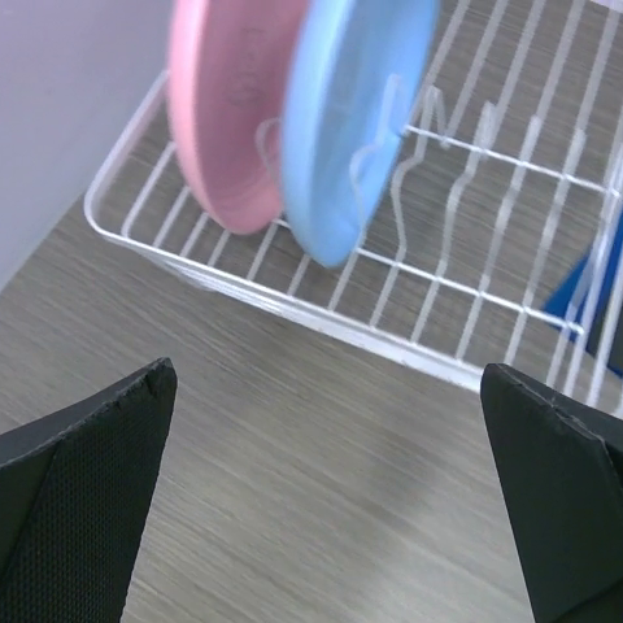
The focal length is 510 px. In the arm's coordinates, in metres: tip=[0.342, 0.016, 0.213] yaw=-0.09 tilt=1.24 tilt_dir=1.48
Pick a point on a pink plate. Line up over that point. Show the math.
Pink plate: at (209, 51)
Going straight down, the gripper lands at: (336, 448)
Gap right in the picture ≈ -0.056 m
Gap up in the picture ≈ 0.157 m
Picture right, in the arm's axes = (cos(yaw), sin(yaw)) = (cos(-0.09), sin(-0.09)) = (0.996, -0.090)
Picture up, in the arm's axes = (-sin(yaw), cos(yaw)) = (0.090, 0.996)
Move = gap right × picture right + gap up × picture up = -0.056 × (0.996, -0.090) + 0.157 × (0.090, 0.996) = (-0.042, 0.161) m
Goal = tip + move = (0.342, 0.016) + (-0.042, 0.161) = (0.300, 0.177) m
Distance to move = √((-0.042)² + 0.161²) = 0.166 m
Lined up already (within 0.02 m)? 0.166 ≥ 0.02, so no
